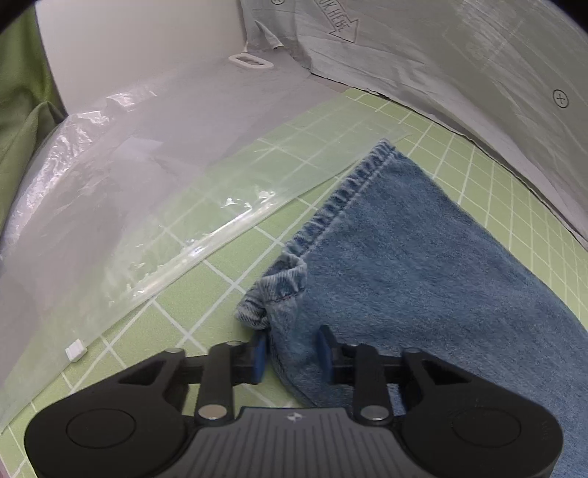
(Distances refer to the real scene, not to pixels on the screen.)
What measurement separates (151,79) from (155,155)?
21.1 centimetres

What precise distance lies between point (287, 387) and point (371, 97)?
16.03 inches

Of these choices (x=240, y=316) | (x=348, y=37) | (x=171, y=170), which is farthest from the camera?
(x=348, y=37)

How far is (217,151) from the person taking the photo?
24.7 cm

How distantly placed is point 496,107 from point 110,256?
1.655 feet

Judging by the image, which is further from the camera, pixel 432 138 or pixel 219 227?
pixel 432 138

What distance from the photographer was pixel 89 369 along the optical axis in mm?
136

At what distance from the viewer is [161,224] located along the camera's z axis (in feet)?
0.646

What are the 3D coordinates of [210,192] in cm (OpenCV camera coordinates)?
(-6.9, -6.2, 21.8)

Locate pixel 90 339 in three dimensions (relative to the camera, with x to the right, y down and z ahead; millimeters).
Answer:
(-138, 50, 145)

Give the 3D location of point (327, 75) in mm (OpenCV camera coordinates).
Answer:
(57, -320, 377)

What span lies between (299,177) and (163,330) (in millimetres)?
168

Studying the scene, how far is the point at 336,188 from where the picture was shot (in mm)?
224

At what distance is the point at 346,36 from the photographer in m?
0.342

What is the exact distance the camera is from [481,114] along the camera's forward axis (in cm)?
29.6

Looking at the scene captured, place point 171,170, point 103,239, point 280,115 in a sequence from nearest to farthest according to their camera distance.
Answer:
point 103,239 < point 171,170 < point 280,115

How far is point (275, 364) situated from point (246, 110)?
0.292m

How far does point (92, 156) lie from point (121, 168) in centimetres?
6.3

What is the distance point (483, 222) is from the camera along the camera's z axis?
0.237 meters

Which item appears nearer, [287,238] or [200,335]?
[200,335]

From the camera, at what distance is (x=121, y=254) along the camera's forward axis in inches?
7.09

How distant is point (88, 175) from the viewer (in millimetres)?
220

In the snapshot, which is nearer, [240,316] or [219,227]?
[240,316]
